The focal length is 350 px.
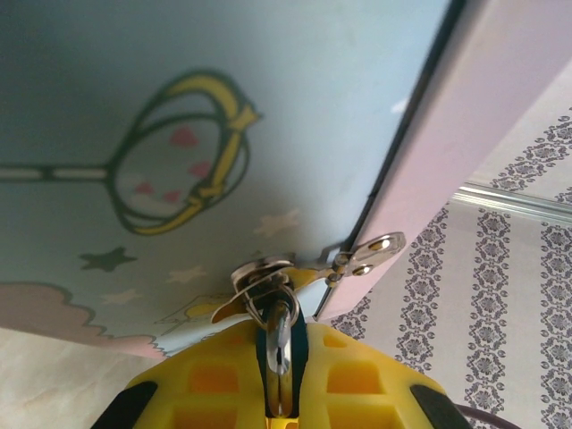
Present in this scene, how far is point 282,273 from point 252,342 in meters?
0.018

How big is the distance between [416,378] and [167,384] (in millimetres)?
46

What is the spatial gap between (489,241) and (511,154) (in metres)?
0.198

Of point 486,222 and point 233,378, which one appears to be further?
point 486,222

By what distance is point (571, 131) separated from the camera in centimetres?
57.8

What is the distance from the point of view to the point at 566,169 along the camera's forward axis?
2.162 ft

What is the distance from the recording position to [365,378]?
0.238 ft

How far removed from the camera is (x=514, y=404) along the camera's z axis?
25.27 inches

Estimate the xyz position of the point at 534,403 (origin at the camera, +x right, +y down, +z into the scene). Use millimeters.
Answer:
(470, 343, 641)

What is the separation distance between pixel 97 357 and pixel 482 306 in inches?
28.78

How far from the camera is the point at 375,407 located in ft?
0.199

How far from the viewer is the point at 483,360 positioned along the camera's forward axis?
2.203 ft

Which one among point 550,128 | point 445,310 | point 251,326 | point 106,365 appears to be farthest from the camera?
point 445,310

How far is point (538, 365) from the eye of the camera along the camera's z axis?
0.664m

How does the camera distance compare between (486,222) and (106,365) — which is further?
(486,222)

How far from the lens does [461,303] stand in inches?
28.10

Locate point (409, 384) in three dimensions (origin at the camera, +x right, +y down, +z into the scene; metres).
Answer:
(0.024, 0.031, 0.064)

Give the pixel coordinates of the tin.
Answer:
(268, 107)

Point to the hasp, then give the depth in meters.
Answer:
[261,273], 0.071 meters
